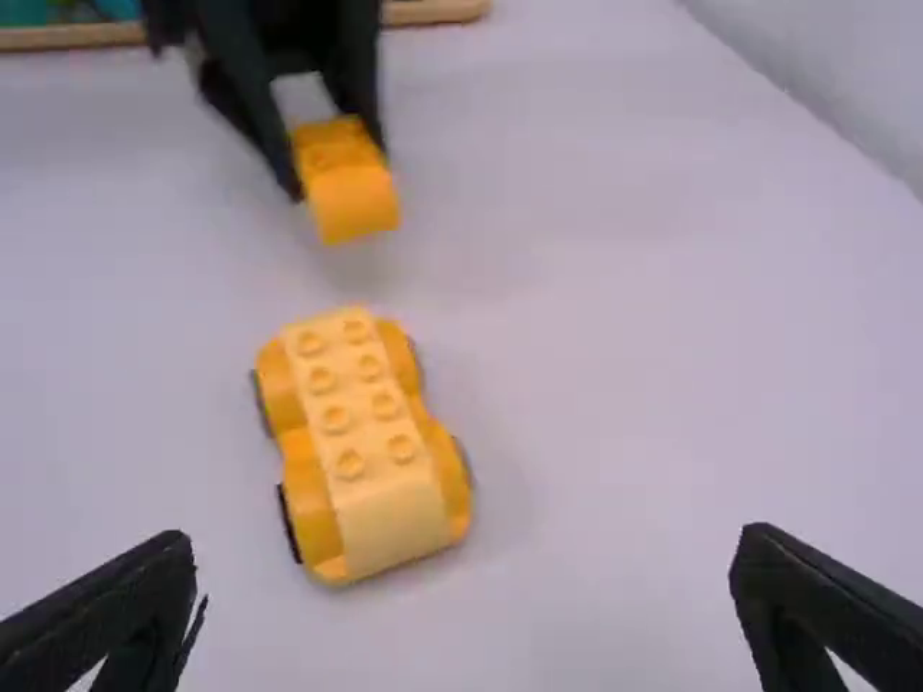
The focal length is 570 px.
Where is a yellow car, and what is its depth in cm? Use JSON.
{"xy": [377, 482], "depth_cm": 16.8}
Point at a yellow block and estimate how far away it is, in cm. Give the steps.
Location: (343, 172)
Edge pixels: (306, 189), (385, 165)
Apparent size = √((385 − 306)² + (189 − 165)²) = 83 px
True size ≈ 3.2 cm
Distance = focal length × true size / apparent size = 570 × 3.2 / 83 = 22.0 cm
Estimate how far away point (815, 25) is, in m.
0.430
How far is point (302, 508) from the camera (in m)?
0.169
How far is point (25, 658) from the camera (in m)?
0.060
